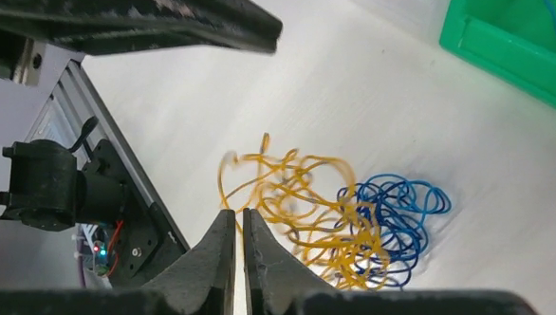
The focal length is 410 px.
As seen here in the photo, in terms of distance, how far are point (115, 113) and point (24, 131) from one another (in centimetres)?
27.4

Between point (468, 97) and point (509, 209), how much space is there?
0.276ft

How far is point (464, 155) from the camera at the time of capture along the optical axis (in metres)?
0.301

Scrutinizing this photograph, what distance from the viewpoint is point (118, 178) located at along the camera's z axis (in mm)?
507

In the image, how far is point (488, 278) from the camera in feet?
0.907

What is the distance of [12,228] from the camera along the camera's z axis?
67.2 centimetres

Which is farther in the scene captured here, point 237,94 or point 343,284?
point 237,94

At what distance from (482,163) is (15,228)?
2.331 feet

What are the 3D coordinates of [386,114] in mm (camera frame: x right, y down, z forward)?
(87, -35, 341)

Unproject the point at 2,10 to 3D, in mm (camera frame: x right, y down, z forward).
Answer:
(-63, -34, 89)

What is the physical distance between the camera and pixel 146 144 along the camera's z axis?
1.670ft

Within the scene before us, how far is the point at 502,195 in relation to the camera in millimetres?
283

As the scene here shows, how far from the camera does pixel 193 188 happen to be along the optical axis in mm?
446

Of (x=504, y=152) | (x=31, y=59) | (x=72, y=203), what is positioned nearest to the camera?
(x=31, y=59)

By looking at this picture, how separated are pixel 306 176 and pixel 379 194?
2.69 inches

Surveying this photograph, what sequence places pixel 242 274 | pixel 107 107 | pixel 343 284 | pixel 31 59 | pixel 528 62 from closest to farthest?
1. pixel 242 274
2. pixel 31 59
3. pixel 528 62
4. pixel 343 284
5. pixel 107 107

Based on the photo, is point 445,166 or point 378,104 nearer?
point 445,166

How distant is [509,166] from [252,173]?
21.4 cm

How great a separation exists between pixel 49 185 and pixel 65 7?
35.1cm

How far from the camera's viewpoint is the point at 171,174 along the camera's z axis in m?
0.471

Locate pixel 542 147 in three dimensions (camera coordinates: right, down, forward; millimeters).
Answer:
(169, -6, 277)

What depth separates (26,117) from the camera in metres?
0.694

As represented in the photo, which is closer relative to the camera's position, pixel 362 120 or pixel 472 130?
pixel 472 130
